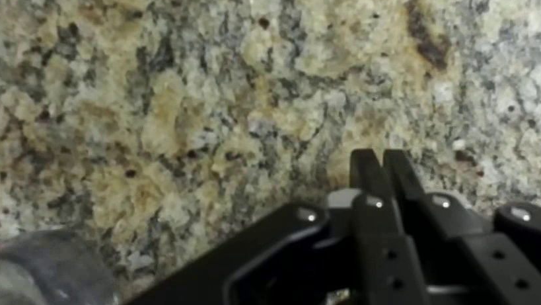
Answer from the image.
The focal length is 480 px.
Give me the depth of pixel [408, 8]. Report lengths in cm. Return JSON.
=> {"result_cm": 18.6}
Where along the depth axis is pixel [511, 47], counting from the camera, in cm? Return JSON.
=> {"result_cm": 18.8}
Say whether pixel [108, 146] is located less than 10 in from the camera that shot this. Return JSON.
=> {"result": true}
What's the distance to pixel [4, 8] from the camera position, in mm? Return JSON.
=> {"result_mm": 177}
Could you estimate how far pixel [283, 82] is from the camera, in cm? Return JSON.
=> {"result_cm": 18.3}
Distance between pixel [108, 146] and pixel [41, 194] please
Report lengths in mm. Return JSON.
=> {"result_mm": 28}
